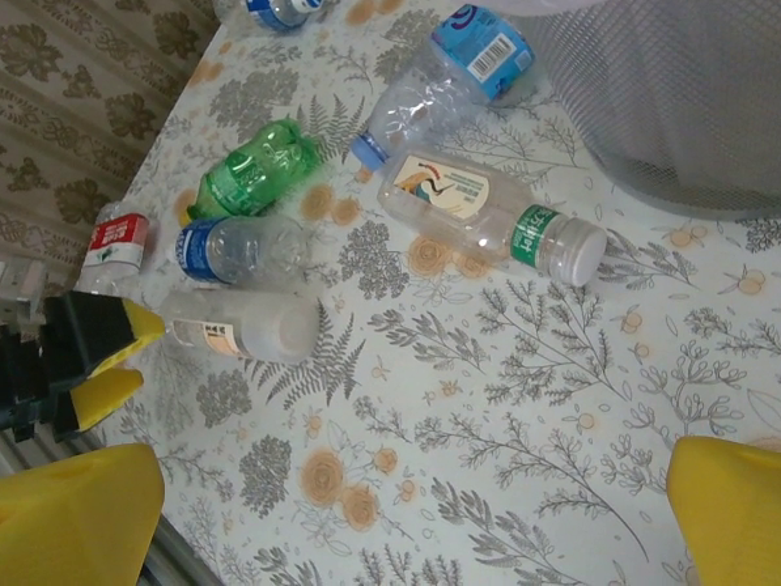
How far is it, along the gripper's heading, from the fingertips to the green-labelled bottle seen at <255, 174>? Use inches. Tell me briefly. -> 16.2 in or so.
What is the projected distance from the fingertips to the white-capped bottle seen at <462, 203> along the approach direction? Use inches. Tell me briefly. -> Close to 10.2 in.
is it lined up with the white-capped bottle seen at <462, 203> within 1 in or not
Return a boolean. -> false
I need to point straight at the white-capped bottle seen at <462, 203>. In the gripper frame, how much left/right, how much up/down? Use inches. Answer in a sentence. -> It's 1.4 in right and 1.2 in down.
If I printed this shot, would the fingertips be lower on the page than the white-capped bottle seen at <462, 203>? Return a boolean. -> True.
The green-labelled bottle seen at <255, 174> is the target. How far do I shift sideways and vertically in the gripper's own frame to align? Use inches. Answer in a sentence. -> You'd move 5.7 in left and 2.0 in down.
